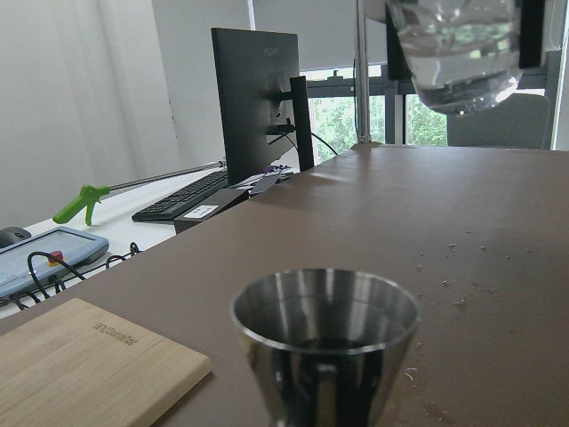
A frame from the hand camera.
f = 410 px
Distance, the cup at (459, 50) to the jigger at (324, 338) (millimeters)?
=> 126
Distance, the spot at pixel (30, 62) to the spot at pixel (315, 192) (millimeters)?
=> 2196
Distance, the spot at pixel (2, 150) to the spot at pixel (158, 25) (millimeters)?
=> 1084
Distance, the spot at pixel (528, 61) to the spot at pixel (413, 287) (millimeters)?
=> 368
Estimate the camera's range to the jigger at (324, 338). Give it in millimeters.
=> 124
Give me the depth of the cup at (459, 50). Give it in millimeters.
=> 166
